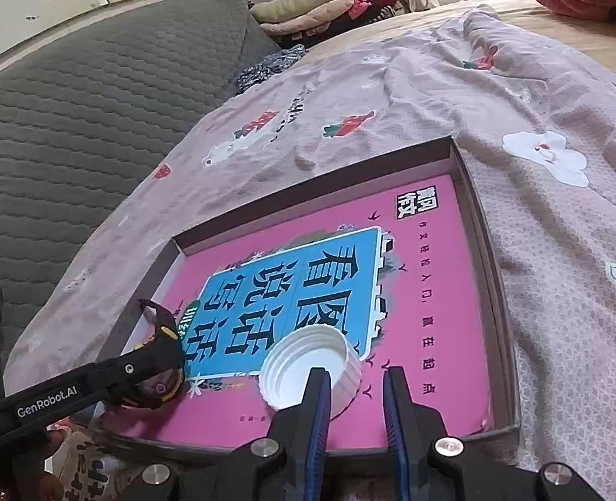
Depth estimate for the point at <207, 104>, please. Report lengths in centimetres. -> 118.3 cm
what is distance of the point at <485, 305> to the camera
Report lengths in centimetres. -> 15.4 cm
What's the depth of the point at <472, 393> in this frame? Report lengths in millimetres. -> 127 mm
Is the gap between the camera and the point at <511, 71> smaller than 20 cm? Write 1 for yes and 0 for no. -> 0
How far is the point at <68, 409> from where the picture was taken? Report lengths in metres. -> 0.123 m
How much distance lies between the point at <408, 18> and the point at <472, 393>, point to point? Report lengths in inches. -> 59.4 in
